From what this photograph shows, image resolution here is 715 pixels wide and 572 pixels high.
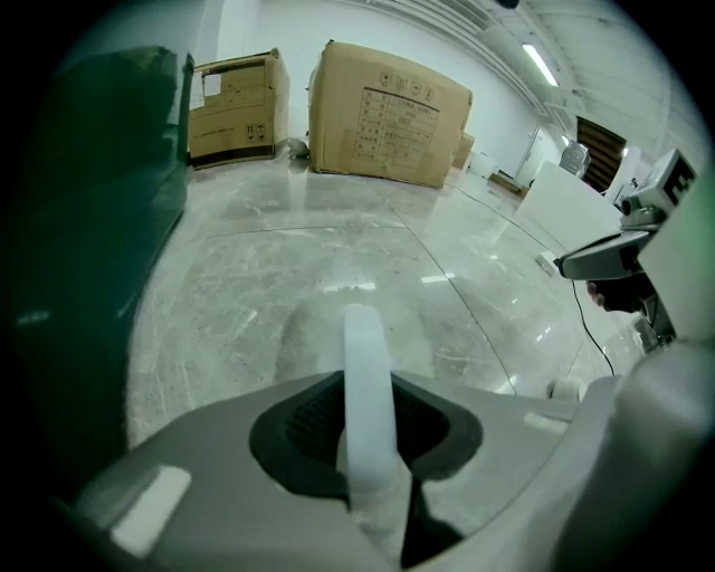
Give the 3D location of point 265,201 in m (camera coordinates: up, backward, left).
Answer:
(0.203, -0.337, 0.215)

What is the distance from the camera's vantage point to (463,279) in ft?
0.862

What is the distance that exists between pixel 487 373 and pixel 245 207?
0.517 metres

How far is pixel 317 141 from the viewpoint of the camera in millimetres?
437

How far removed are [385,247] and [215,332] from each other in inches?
10.49

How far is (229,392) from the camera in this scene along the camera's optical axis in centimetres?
11.2

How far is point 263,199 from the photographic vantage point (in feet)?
1.131

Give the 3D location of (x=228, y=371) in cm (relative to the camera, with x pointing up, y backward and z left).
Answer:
(-7.5, -12.4, 11.9)

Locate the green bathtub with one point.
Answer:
[89,222]

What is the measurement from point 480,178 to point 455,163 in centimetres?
68.6

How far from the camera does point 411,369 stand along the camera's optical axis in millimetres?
156

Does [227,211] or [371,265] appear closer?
[371,265]

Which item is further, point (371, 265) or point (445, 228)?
point (445, 228)

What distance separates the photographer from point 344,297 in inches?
7.88

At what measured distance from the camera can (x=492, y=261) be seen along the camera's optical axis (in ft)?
1.077

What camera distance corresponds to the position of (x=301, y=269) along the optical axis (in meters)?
0.218

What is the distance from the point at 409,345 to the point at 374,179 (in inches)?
24.37

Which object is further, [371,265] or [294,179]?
[294,179]
